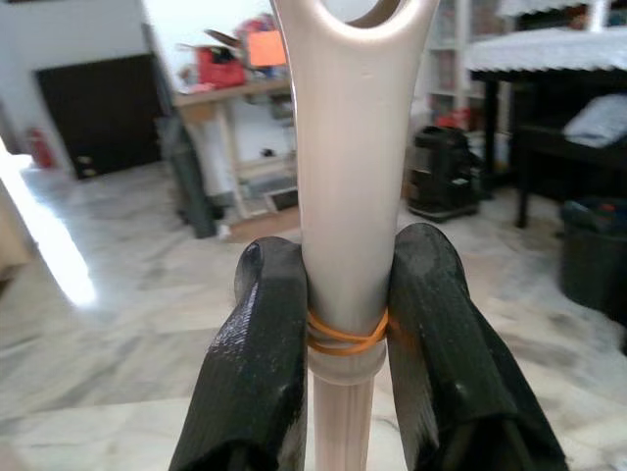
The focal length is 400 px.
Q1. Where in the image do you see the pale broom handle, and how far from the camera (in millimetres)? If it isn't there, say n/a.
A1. (352, 177), 72 mm

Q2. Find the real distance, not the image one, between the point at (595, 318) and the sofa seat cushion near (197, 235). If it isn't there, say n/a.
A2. n/a

